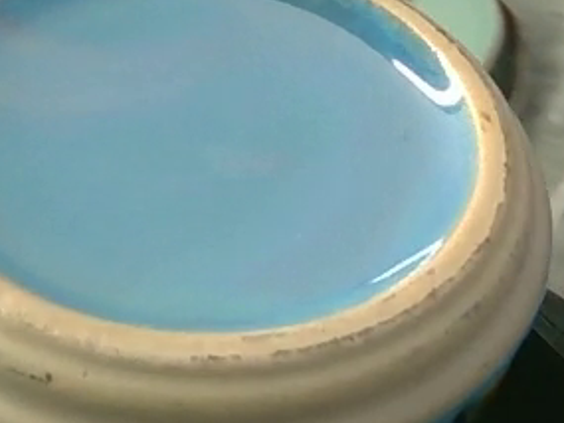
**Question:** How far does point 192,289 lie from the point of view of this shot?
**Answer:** 8.1 centimeters

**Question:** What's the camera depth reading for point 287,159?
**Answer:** 9.5 centimeters

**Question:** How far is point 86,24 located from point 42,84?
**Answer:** 1.2 centimeters

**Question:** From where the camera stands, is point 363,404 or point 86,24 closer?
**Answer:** point 363,404

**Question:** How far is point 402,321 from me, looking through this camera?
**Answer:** 8.2 centimeters

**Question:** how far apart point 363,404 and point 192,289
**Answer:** 1.9 centimeters

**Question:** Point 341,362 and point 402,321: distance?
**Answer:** 0.8 centimeters

